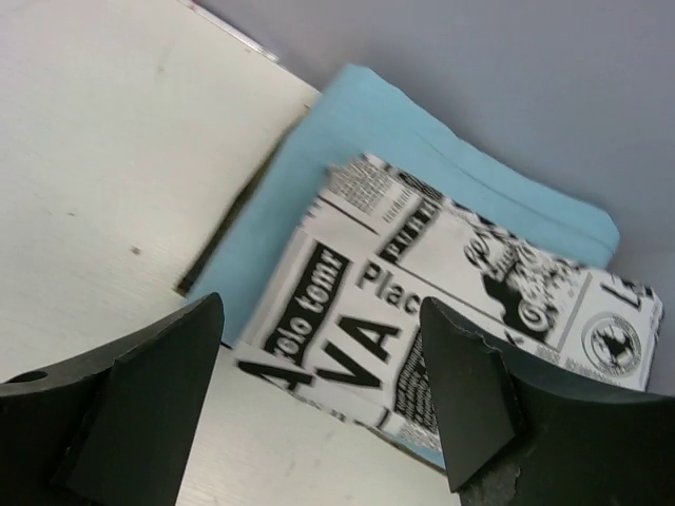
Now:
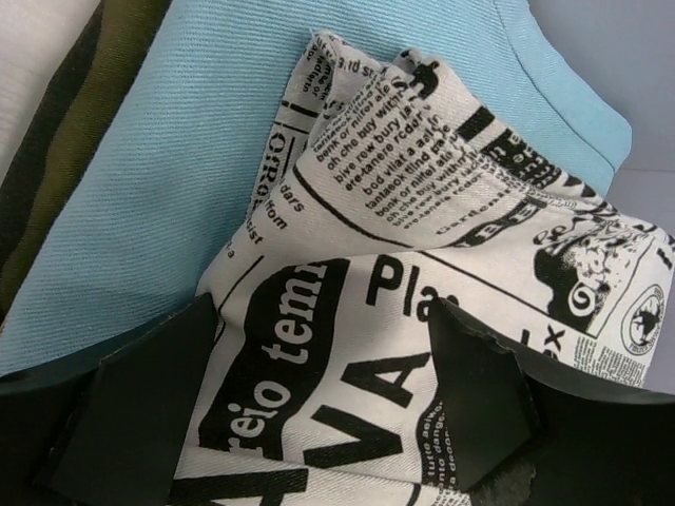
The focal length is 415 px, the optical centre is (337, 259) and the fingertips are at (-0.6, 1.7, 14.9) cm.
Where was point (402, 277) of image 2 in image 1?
[379, 276]
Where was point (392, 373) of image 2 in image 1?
[371, 333]
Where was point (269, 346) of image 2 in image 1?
[299, 297]
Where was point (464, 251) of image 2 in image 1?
[422, 266]
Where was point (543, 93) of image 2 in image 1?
[478, 180]
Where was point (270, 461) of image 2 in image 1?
[295, 366]
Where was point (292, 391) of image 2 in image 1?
[313, 328]
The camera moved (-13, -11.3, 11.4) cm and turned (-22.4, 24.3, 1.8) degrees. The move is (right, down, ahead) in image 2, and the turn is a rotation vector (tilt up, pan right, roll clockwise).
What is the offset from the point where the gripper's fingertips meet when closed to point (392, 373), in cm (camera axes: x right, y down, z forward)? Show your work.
Same point in image 1: (371, 333)
Lens distortion: small
With the camera's turn undone = (371, 333) rotated by (22.4, -24.3, -1.8) degrees = (186, 167)
Parallax in x = 186 - 392 = -206 px
Pixels from centre = 186 - 337 = -151 px
Depth = (focal length * move right - pixels from centre * move ahead) / parallax = (415 * (-13) - (-151) * 11.4) / (-206) = (-5395 - (-1721.4)) / (-206) = -3673.6 / (-206) = 17.8 cm
Right of the camera = (x - centre x) * depth / focal length = (392 - 337) * 17.8 / 415 = 2.4 cm
Down from the camera = (y - centre y) * depth / focal length = (373 - 259) * 17.8 / 415 = 4.9 cm
Offset = (right, down, depth) - fingertips = (2.4, 4.9, 17.8) - (-0.6, 1.7, 14.9) = (3.0, 3.2, 2.9) cm
Between the fingers? no
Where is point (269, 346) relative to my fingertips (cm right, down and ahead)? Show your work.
Same point in image 1: (299, 297)
Lens distortion: small
With the camera's turn undone = (299, 297) rotated by (22.4, -24.3, -1.8) degrees = (91, 126)
Parallax in y = 126 - 346 = -220 px
Pixels from centre = 126 - 259 = -133 px
Depth = (focal length * move down - pixels from centre * move ahead) / parallax = (415 * (-11.3) - (-133) * 11.4) / (-220) = (-4689.5 - (-1516.2)) / (-220) = -3173.3 / (-220) = 14.4 cm
Right of the camera = (x - centre x) * depth / focal length = (269 - 337) * 14.4 / 415 = -2.4 cm
Down from the camera = (y - centre y) * depth / focal length = (346 - 259) * 14.4 / 415 = 3.0 cm
Offset = (right, down, depth) - fingertips = (-2.4, 3.0, 14.4) - (-0.6, 1.7, 14.9) = (-1.8, 1.3, -0.5) cm
Between the fingers? yes
